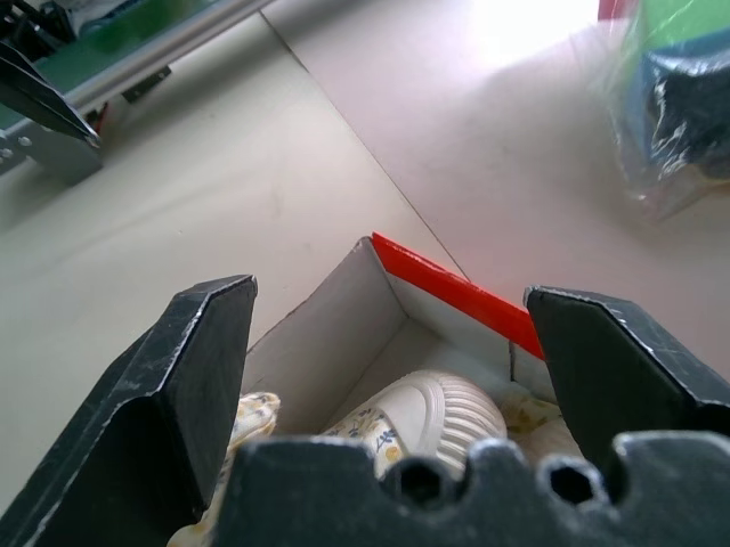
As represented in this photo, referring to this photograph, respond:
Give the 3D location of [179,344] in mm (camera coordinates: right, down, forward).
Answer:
(-26, 10, 65)

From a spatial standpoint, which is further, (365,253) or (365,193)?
(365,193)

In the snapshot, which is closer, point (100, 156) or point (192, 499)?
point (192, 499)

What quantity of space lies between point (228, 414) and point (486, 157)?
270 mm

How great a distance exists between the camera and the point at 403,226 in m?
0.295

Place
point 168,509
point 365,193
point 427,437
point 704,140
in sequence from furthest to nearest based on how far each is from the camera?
point 365,193, point 704,140, point 427,437, point 168,509

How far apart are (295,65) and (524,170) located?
0.838ft

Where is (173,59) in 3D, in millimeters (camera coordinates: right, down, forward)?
(-154, -177, 370)

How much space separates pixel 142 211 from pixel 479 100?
284 millimetres

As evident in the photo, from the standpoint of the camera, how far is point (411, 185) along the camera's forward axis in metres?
0.312

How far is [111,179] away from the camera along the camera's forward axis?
1.341ft

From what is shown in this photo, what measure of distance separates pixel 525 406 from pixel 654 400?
0.147 metres

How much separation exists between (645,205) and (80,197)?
439 millimetres

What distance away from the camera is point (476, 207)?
28.6 centimetres

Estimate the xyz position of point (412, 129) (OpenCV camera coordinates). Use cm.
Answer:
(4.0, -10.9, 34.2)

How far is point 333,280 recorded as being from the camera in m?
0.210

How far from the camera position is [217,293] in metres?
0.079

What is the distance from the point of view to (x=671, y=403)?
61mm

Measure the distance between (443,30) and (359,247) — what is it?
11.19 inches

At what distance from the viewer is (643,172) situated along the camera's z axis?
0.810 feet

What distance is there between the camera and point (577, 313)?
0.082 meters

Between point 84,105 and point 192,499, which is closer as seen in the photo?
point 192,499

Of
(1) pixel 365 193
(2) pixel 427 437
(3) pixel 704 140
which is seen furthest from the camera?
(1) pixel 365 193
